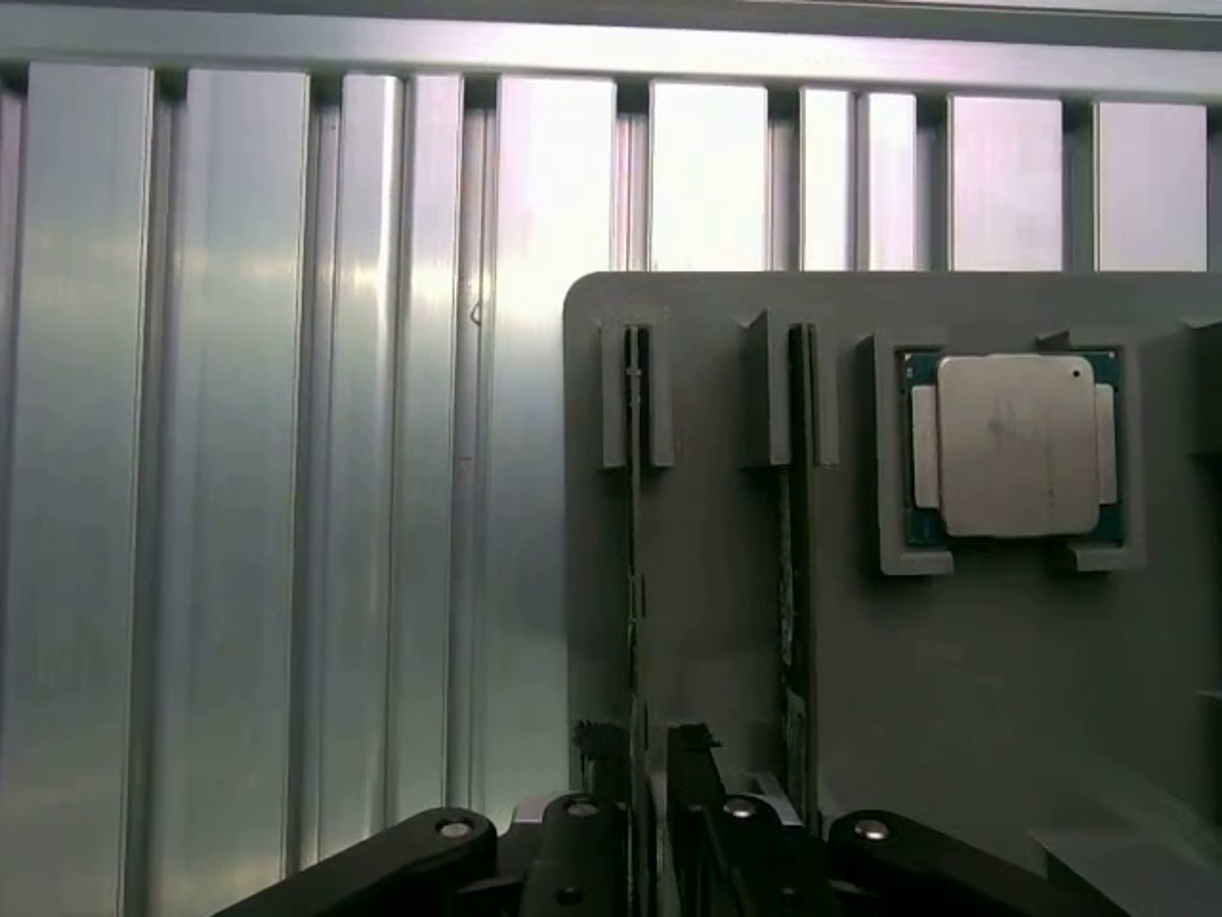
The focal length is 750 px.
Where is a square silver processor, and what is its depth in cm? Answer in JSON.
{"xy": [1016, 411], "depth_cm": 17.4}
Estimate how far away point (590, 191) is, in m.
0.194
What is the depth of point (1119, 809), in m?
0.187
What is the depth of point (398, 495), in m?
0.191
